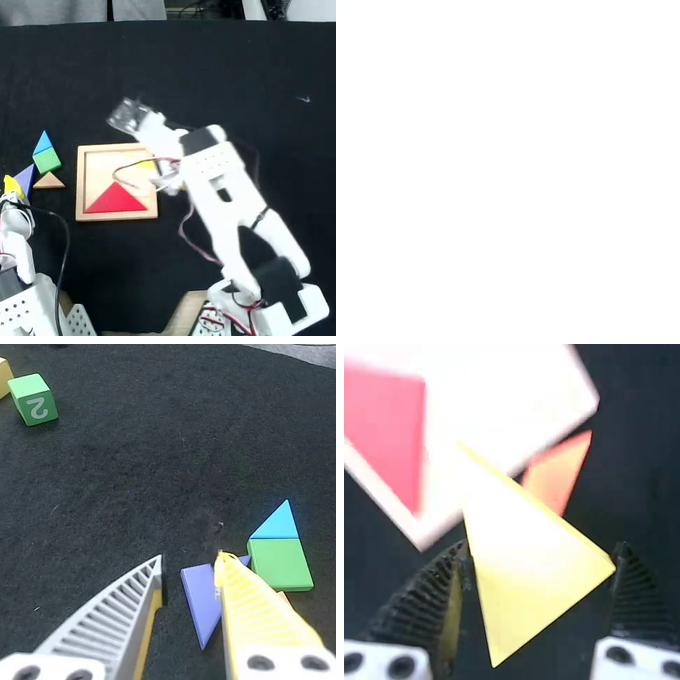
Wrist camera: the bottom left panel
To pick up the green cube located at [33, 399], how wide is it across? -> 31 millimeters
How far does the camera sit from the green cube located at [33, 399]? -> 256 millimeters
